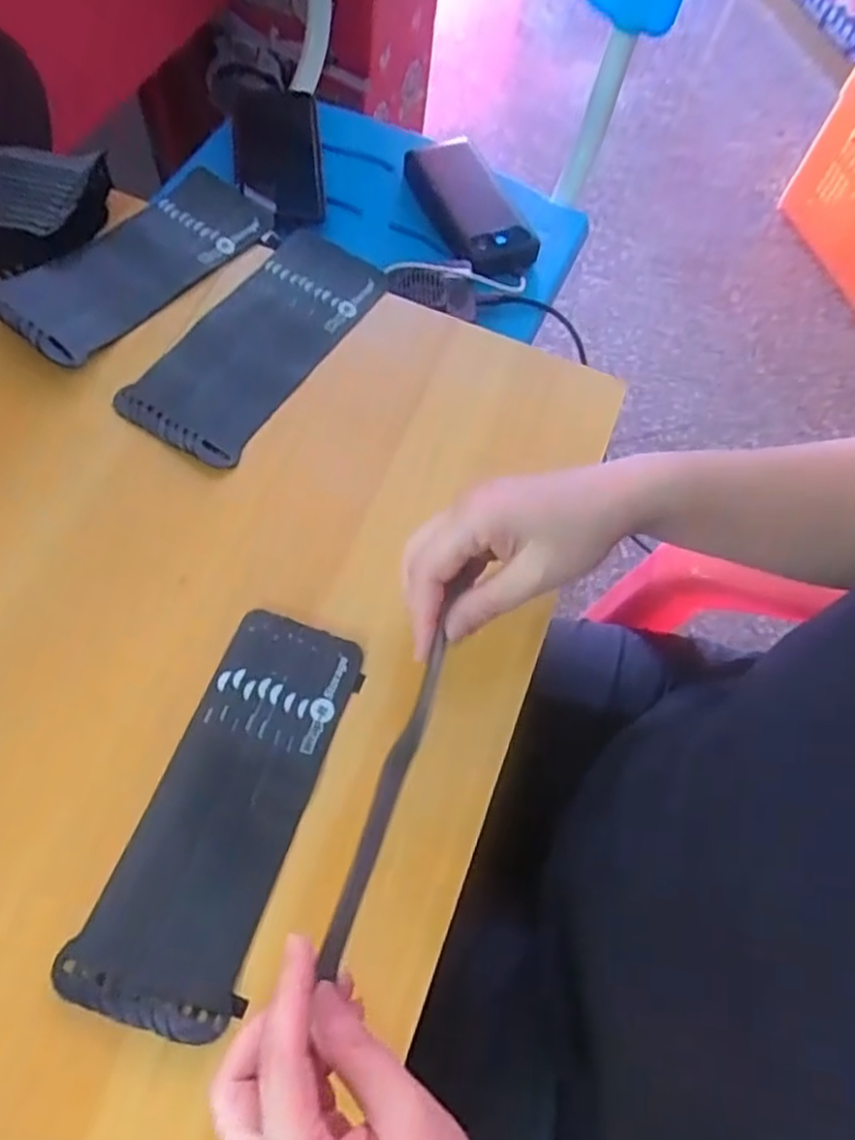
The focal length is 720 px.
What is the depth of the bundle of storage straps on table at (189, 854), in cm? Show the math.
Opposite edges: (283, 615), (133, 1027)
Physical size ≈ 22.3 cm
Size in the image = sqrt((283 - 133)^2 + (1027 - 615)^2) = 438 px
Distance = focal length * physical size / size in the image = 720 * 22.3 / 438 = 36.7 cm
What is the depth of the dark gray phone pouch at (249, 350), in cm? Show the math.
Opposite edges: (336, 245), (164, 442)
Physical size ≈ 17.1 cm
Size in the image = sqrt((336 - 164)^2 + (442 - 245)^2) = 262 px
Distance = focal length * physical size / size in the image = 720 * 17.1 / 262 = 47.0 cm
